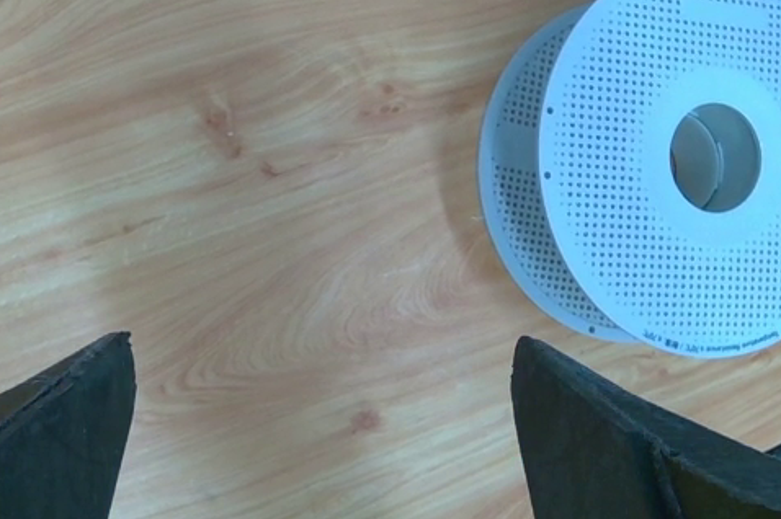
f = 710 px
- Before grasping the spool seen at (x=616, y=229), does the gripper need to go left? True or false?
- False.
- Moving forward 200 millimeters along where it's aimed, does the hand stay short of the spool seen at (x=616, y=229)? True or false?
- False.
